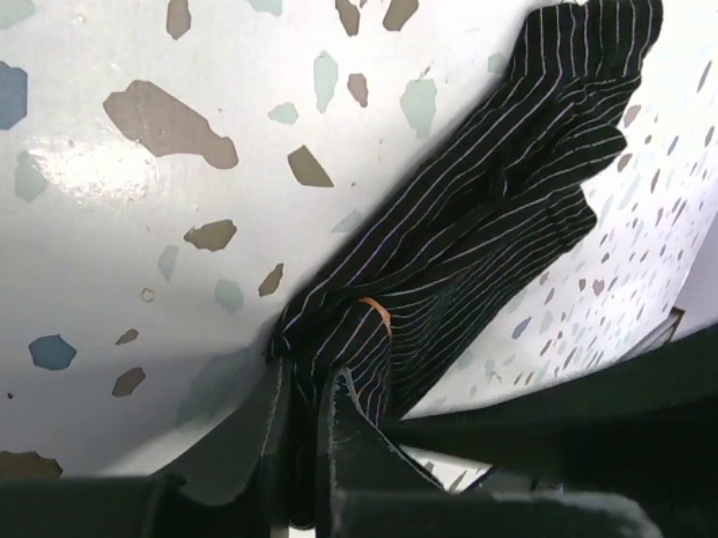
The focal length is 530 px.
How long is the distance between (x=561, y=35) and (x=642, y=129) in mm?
158

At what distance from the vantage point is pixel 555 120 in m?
0.186

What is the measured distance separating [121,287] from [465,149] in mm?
114

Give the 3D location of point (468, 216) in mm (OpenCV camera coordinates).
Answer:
(36, -17, 174)

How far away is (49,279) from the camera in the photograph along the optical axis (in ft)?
0.321

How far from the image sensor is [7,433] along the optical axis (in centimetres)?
10.3

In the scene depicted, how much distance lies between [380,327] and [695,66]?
304 mm

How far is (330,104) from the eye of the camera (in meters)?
0.132

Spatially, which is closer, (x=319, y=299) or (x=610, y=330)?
(x=319, y=299)

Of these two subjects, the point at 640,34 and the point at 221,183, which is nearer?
the point at 221,183

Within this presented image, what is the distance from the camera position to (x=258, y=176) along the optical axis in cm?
12.5

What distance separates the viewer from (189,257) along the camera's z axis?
0.119 m

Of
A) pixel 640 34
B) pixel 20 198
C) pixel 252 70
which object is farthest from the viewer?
pixel 640 34

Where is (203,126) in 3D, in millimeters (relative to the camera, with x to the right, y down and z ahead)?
(-32, -30, 109)

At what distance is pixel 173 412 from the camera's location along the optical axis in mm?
134

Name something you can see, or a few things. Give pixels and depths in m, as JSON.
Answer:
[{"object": "fabric", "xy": [479, 218], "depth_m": 0.175}]

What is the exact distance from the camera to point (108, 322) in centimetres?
11.1

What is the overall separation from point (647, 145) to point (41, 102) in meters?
0.337
